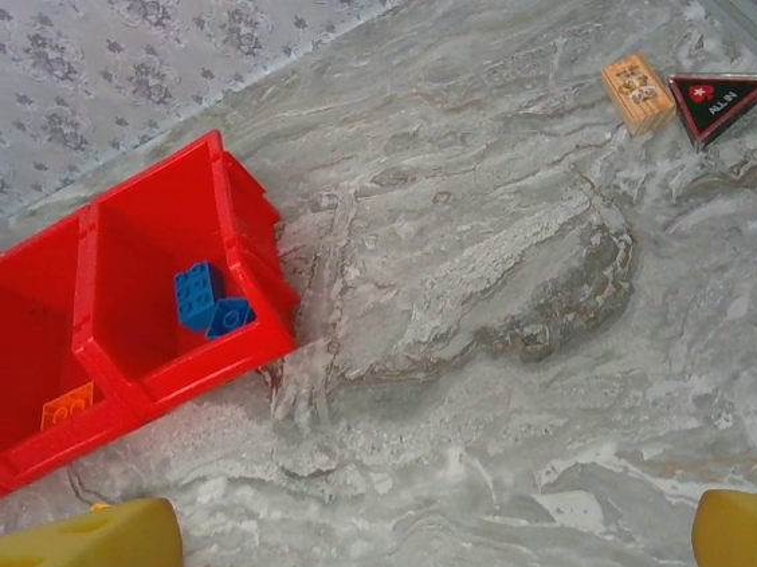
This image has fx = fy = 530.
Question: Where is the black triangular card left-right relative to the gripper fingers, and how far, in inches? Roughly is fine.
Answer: 7 inches right

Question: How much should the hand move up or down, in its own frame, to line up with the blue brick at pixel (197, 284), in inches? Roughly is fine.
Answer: 3 inches down

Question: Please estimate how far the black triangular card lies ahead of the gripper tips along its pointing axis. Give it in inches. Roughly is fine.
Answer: 12 inches

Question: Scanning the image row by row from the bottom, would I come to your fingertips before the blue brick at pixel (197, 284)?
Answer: yes

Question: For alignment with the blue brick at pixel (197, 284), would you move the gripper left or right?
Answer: left

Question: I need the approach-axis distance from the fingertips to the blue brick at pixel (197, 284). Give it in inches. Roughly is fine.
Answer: 12 inches

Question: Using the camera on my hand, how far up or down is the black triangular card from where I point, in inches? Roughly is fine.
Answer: 2 inches up

